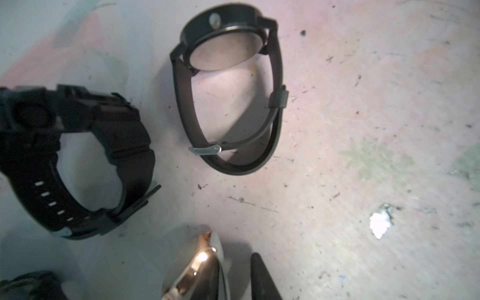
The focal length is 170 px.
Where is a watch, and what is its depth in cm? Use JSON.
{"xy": [222, 38], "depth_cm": 6.5}
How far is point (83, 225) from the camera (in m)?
0.09
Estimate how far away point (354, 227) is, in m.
0.09
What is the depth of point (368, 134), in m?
0.09
